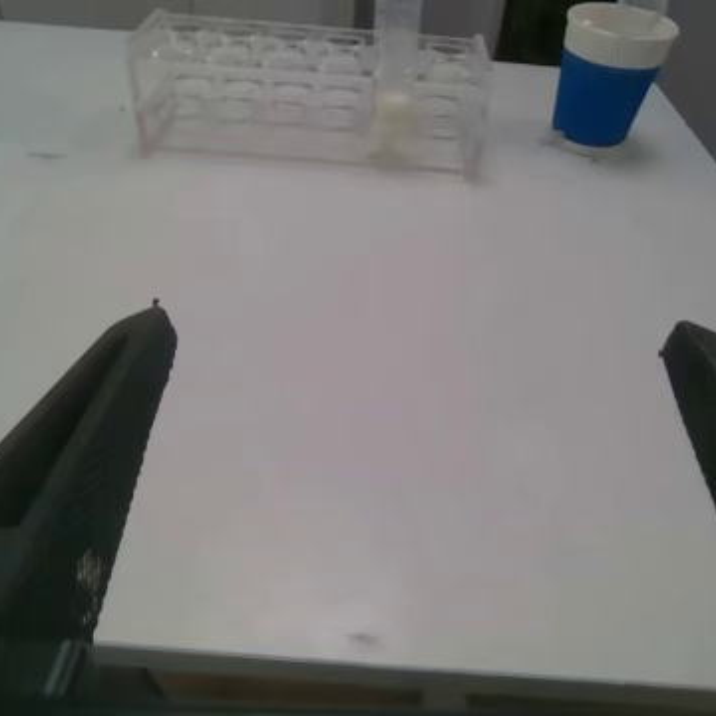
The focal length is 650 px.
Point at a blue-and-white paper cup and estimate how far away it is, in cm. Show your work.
Pixel: (611, 62)
Edge pixels: (561, 71), (650, 84)
Size in the image = sqrt((650 - 561)^2 + (84 - 71)^2) = 90 px
Physical size: about 6.3 cm
Depth = focal length * physical size / size in the image = 650 * 6.3 / 90 = 45.5 cm
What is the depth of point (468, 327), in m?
0.340
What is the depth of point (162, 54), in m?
0.430
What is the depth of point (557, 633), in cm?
22.7
